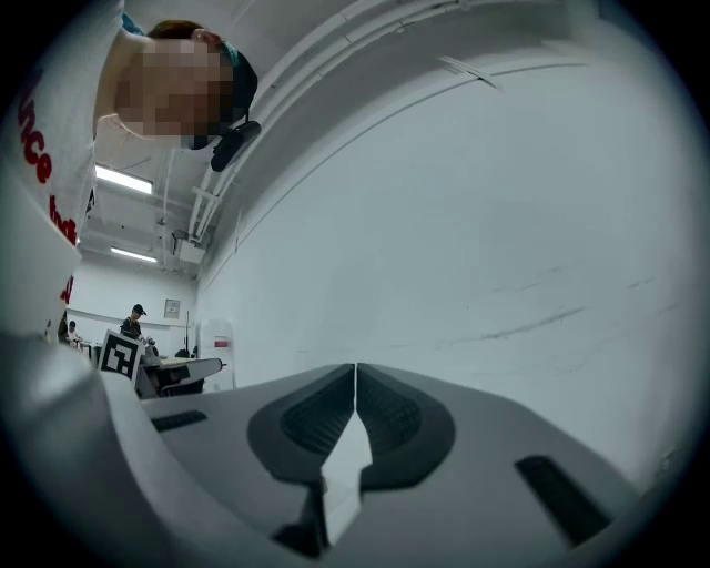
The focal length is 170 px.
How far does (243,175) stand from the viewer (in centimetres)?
189.2

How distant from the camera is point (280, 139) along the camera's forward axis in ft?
4.750

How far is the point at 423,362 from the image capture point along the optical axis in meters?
0.409

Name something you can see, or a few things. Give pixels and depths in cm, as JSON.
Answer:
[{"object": "pale wall", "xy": [499, 222], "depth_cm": 34.3}]

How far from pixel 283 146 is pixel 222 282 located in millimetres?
1607

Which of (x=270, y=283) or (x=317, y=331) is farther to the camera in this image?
(x=270, y=283)

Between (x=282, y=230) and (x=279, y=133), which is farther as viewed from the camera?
(x=279, y=133)

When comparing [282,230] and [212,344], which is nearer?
[282,230]

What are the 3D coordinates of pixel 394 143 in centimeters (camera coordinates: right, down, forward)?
(15.4, -57.6, 56.9)

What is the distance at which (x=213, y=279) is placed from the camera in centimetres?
198.6

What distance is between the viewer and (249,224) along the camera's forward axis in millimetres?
1346

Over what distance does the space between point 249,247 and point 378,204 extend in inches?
46.56

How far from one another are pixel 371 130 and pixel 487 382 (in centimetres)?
108.4

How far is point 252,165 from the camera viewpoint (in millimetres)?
1834

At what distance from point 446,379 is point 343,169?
920mm

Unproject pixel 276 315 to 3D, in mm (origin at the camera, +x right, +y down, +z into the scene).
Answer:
(-427, 176, 832)

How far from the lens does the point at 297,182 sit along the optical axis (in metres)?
0.951

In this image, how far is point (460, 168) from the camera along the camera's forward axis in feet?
1.352
